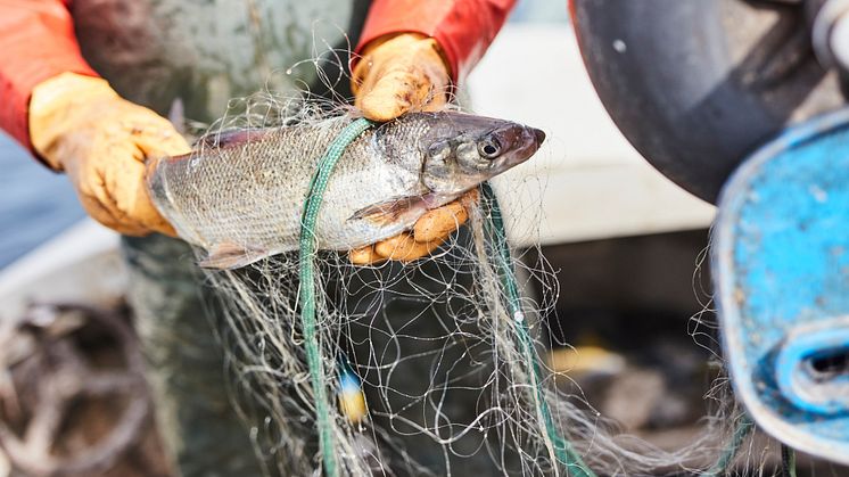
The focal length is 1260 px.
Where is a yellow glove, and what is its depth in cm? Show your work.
Pixel: (393, 97)
Edge pixels: (400, 35), (415, 258)
Size in the image = sqrt((415 - 400)^2 + (258 - 35)^2) = 224 px
True size ≈ 18.0 cm
Depth = focal length * true size / size in the image = 1260 * 18.0 / 224 = 101.2 cm
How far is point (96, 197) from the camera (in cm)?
110.2
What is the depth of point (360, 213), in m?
0.944
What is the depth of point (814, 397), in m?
0.758
